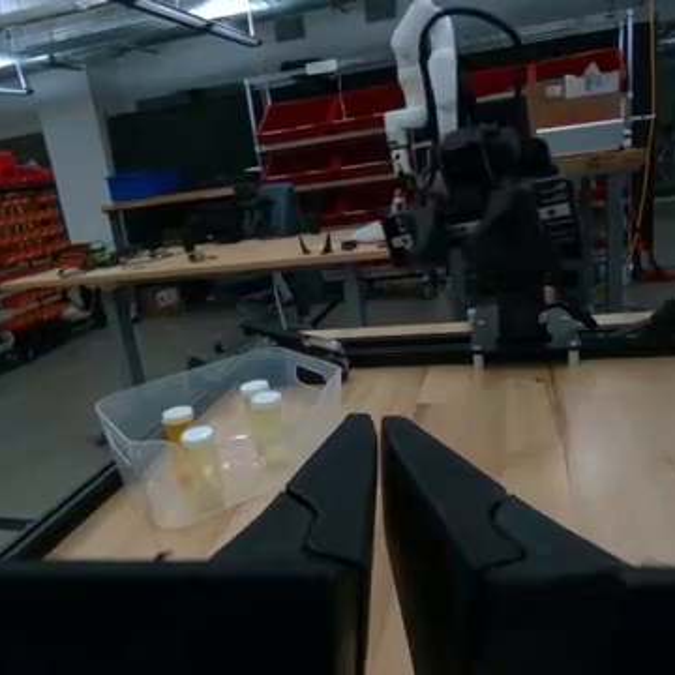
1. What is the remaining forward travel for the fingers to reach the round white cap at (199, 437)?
Something like 0.325 meters.
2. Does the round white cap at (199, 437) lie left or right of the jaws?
I'm going with left.
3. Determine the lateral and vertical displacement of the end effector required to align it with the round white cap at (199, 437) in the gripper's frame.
You'd move 0.114 meters left and 0.177 meters down.
